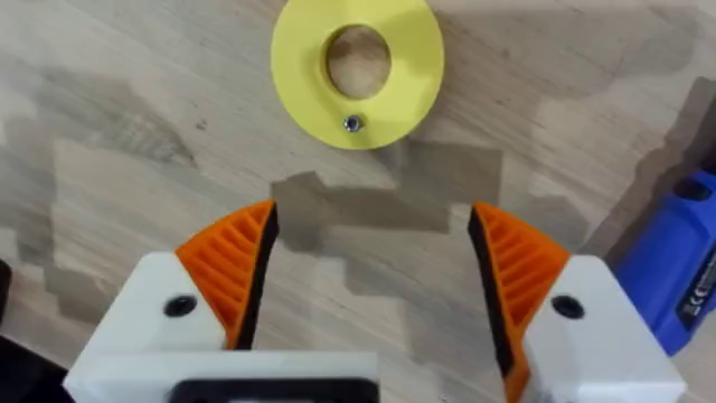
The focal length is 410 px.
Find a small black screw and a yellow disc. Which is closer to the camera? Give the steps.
Small black screw: pixel (180, 306), depth ~ 14.8 cm
Yellow disc: pixel (388, 112), depth ~ 21.5 cm
Depths: 14.8 < 21.5
Answer: small black screw
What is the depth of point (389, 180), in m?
0.242
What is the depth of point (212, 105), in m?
0.242
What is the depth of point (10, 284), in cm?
30.7
